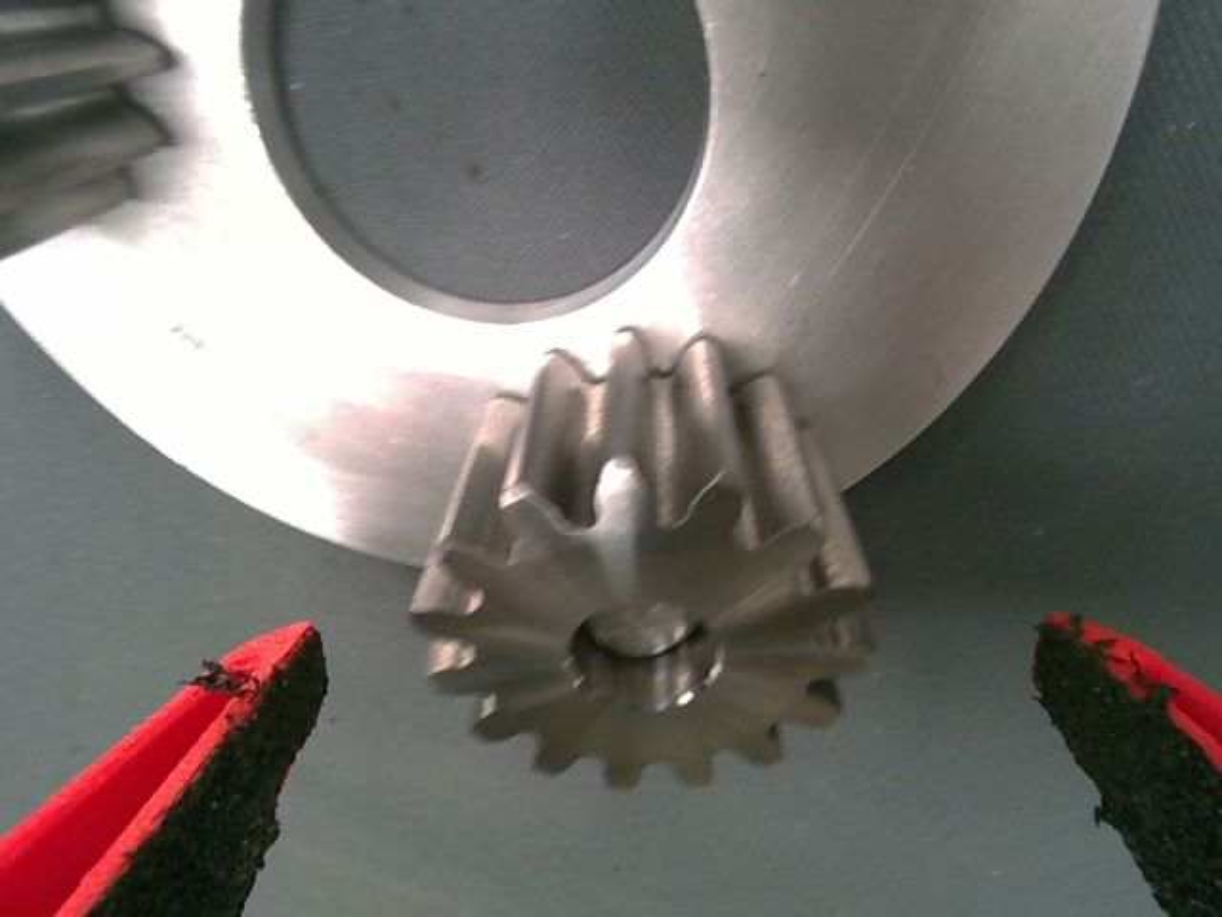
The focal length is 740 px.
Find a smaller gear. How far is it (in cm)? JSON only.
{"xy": [642, 591], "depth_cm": 7.6}
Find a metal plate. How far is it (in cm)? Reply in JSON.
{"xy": [905, 157], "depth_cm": 8.0}
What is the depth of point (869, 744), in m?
0.148
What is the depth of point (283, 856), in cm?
18.3
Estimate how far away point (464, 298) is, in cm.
9.6
